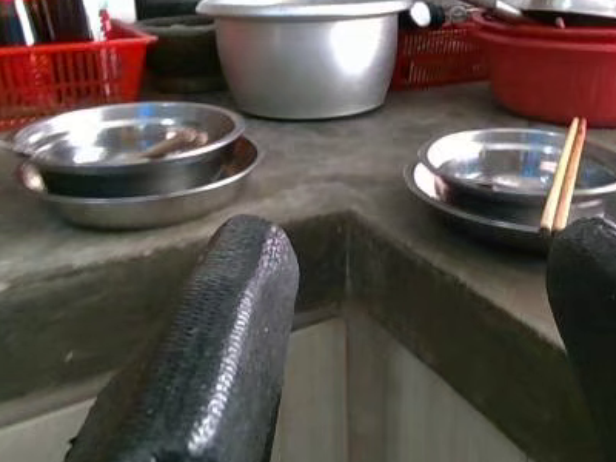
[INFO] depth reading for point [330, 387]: 52.4 centimeters
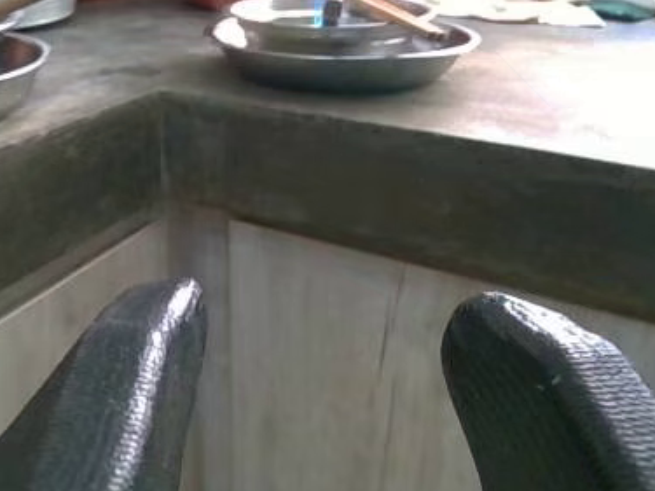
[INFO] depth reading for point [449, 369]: 10.6 centimeters
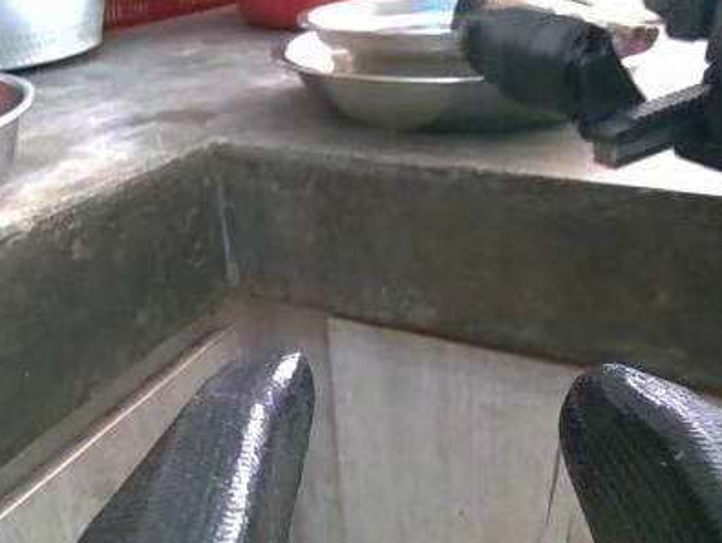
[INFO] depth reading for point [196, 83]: 47.0 centimeters
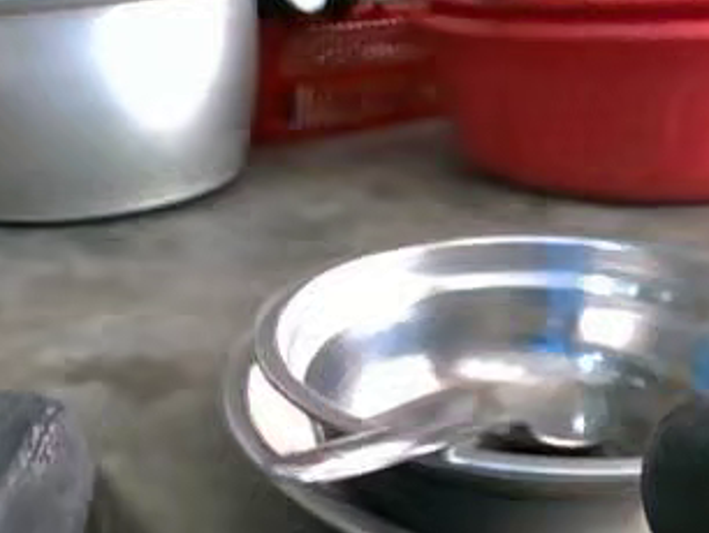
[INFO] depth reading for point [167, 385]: 31.2 centimeters
